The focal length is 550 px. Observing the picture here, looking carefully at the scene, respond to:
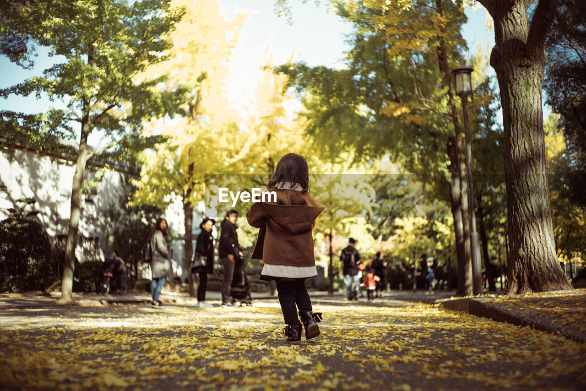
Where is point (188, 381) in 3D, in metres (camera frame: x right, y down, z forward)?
(-0.66, 1.17, 3.48)

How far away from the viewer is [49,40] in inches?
468

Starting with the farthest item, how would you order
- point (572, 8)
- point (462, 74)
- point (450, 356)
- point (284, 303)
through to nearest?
point (572, 8)
point (462, 74)
point (284, 303)
point (450, 356)

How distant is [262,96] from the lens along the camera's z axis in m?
19.6

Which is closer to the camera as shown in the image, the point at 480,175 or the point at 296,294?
the point at 296,294

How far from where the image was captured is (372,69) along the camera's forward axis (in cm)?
1450

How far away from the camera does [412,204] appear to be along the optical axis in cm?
3388

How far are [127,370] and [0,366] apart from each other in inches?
31.3

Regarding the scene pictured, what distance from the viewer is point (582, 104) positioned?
1694 cm

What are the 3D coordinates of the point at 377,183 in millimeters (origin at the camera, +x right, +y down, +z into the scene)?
(5358, -770, 35000)

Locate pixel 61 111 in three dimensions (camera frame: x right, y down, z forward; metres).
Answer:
(-5.15, -1.86, 12.27)

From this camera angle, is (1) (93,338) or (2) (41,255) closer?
(1) (93,338)

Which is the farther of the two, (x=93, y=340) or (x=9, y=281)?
(x=9, y=281)

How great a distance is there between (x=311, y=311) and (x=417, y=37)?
8833mm

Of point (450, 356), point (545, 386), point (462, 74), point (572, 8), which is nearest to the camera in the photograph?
point (545, 386)

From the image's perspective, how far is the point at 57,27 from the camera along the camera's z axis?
11906 millimetres

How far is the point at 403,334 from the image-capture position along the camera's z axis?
6.10m

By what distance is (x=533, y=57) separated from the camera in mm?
9094

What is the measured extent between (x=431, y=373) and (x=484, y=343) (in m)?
1.74

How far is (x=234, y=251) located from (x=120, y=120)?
168 inches

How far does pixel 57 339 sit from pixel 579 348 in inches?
190

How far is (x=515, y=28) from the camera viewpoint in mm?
9250

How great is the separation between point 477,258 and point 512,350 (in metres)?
7.10
